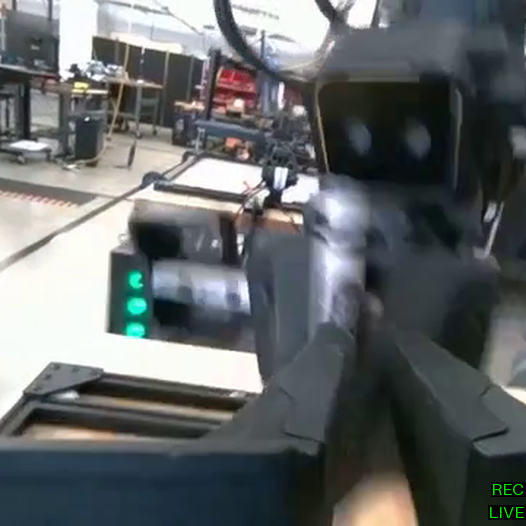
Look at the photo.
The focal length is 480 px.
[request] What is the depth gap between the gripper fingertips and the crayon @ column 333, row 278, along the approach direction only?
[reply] 0.028 m
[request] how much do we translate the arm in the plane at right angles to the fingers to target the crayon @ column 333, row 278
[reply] left: 0.009 m; up: 0.007 m
